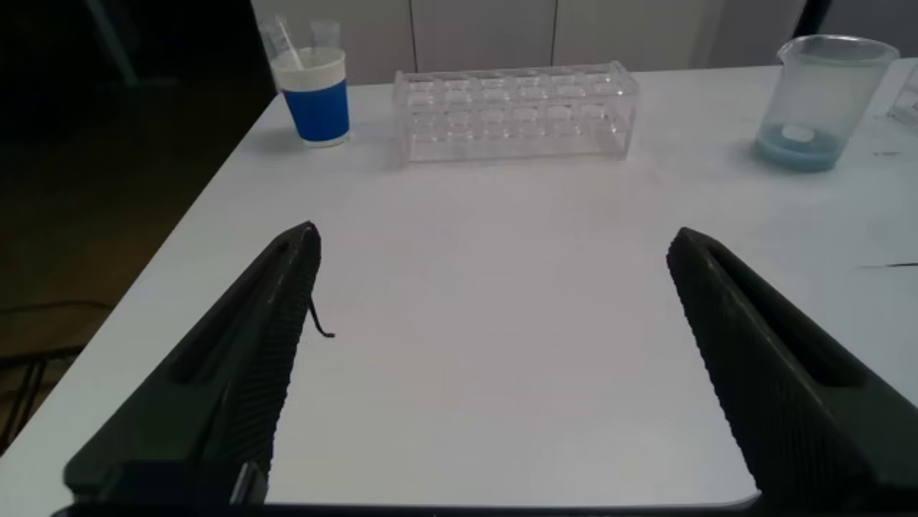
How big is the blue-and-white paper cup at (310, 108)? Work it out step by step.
Physical size ≈ 10.4 cm
Edges: (307, 49), (313, 146)
Size in pixels = sqrt((313 - 307)^2 + (146 - 49)^2) = 97 px
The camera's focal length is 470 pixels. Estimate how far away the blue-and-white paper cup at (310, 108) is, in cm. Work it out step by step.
Distance = focal length * physical size / size in pixels = 470 * 10.4 / 97 = 50.4 cm
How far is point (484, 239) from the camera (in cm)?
39.2
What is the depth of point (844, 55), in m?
0.41
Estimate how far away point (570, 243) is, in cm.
38.1
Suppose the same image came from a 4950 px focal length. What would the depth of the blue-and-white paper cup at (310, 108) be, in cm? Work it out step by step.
Distance = focal length * physical size / size in pixels = 4950 * 10.4 / 97 = 530.7 cm
